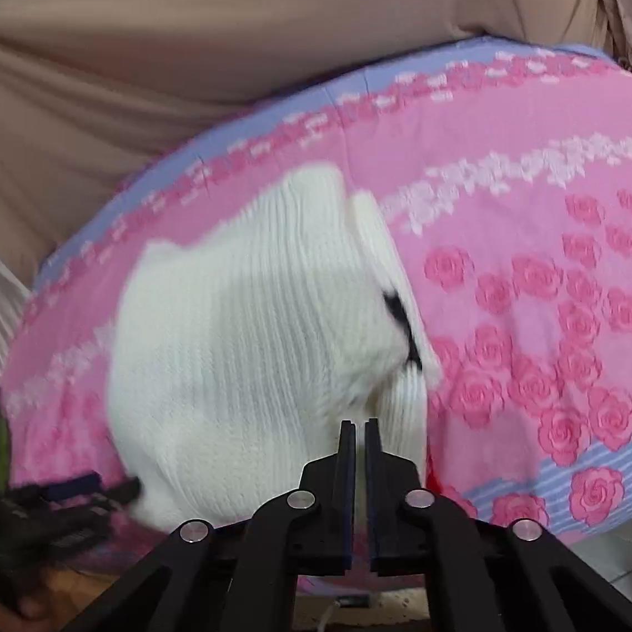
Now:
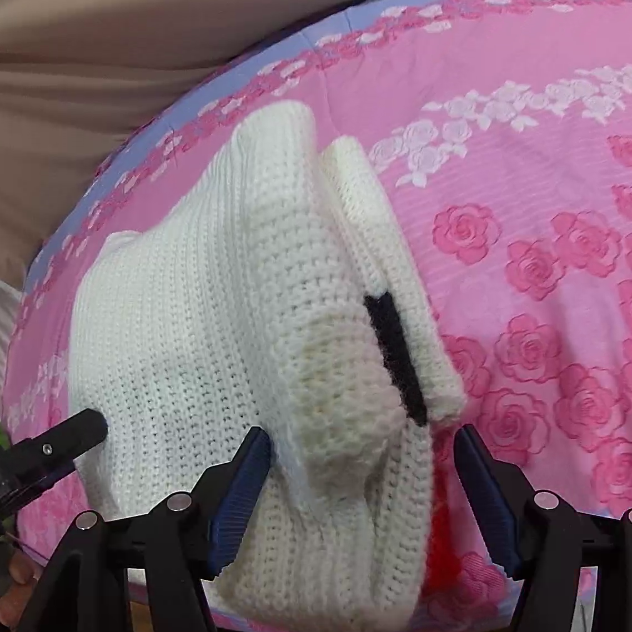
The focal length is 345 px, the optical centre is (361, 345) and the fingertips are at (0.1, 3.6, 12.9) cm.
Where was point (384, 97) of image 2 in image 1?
[393, 159]
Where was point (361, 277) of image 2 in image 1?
[380, 285]
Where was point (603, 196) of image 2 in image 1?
[554, 243]
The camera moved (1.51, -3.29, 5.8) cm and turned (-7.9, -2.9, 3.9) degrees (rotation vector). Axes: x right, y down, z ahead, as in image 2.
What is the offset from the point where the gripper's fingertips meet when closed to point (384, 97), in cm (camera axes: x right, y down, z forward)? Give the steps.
In image 1: (393, 159)
Lens distortion: too large to triangulate
Depth by eye ≈ 22.6 cm
Right of the camera ≈ 1.8 cm
Down from the camera ≈ -20.1 cm
Offset = (right, down, depth) - fingertips = (1.8, -20.1, 22.6) - (0.1, 3.6, 12.9) = (1.7, -23.7, 9.7) cm
Between the fingers? no
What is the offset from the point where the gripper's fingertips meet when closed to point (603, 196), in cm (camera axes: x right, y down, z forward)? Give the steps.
In image 1: (554, 243)
Lens distortion: too large to triangulate
Depth by eye ≈ 13.9 cm
Right of the camera ≈ 13.1 cm
Down from the camera ≈ -8.1 cm
Offset = (right, down, depth) - fingertips = (13.1, -8.1, 13.9) - (0.1, 3.6, 12.9) = (13.0, -11.7, 1.0) cm
Between the fingers? no
